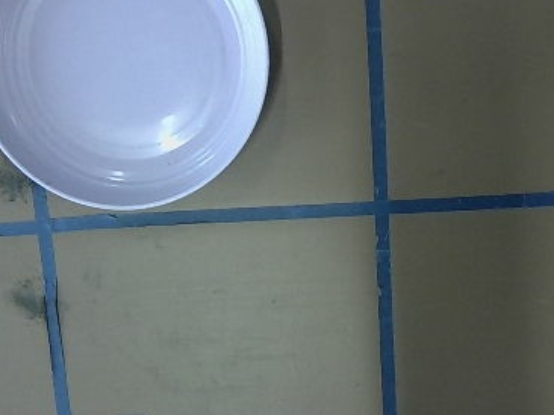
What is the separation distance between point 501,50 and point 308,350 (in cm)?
25.0

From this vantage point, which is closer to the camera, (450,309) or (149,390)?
(450,309)

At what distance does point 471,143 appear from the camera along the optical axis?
1.549ft

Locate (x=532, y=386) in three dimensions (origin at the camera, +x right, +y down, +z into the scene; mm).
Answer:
(183, 129, 501)

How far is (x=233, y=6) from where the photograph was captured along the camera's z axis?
1.502 ft

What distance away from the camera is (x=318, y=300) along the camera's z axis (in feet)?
1.65

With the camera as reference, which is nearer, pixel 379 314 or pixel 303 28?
pixel 303 28

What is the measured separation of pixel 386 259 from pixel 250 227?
3.89 inches

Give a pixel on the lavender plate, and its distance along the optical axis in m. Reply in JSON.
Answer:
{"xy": [118, 52], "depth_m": 0.477}

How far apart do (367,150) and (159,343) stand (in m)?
0.21

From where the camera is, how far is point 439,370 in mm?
505

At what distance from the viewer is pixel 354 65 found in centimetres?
46.9

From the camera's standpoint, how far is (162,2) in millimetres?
468

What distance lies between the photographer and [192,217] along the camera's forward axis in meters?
0.50

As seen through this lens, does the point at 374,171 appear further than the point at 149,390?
No

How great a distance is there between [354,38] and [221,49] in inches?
3.55

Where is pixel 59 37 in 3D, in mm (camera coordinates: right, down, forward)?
(-147, -116, 478)

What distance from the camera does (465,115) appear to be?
469 millimetres
